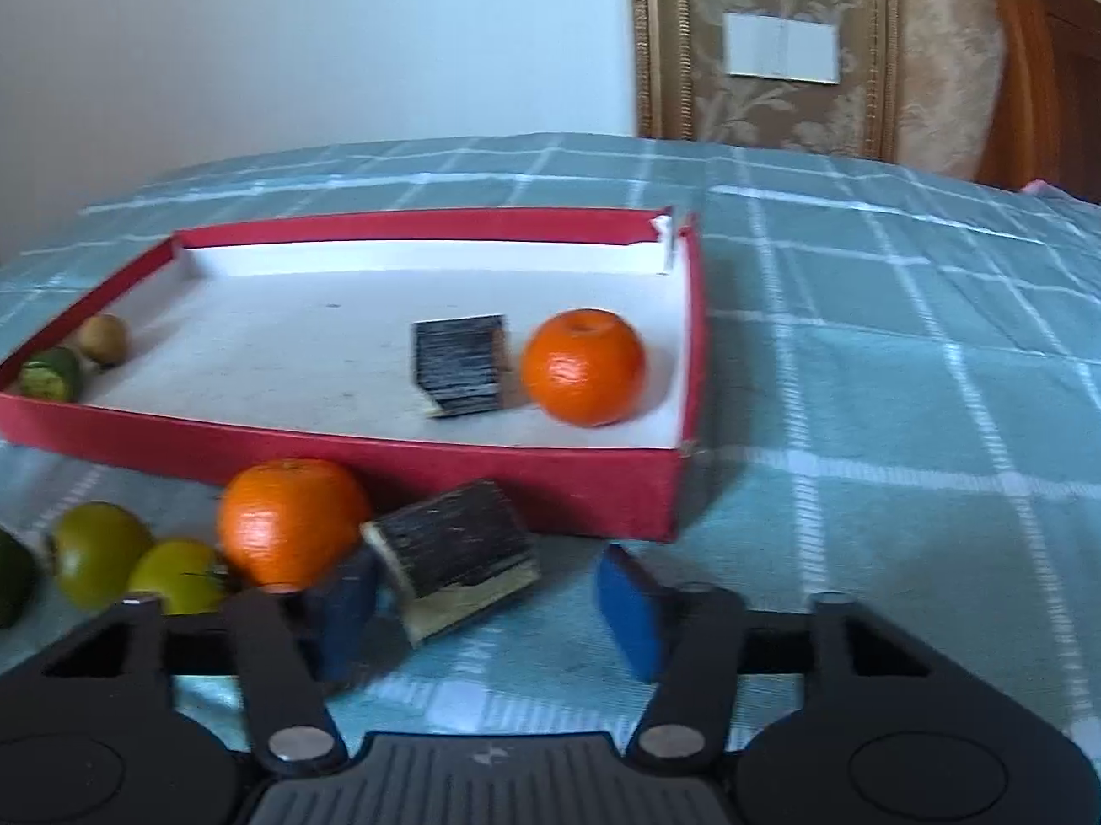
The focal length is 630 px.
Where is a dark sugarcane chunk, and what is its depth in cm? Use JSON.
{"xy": [453, 551], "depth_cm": 14.7}
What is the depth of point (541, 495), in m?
0.172
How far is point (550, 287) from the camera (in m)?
0.308
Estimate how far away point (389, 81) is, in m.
0.814
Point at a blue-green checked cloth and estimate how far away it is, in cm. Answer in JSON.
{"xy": [937, 433], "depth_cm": 19.9}
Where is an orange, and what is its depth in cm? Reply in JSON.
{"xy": [585, 368], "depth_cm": 20.5}
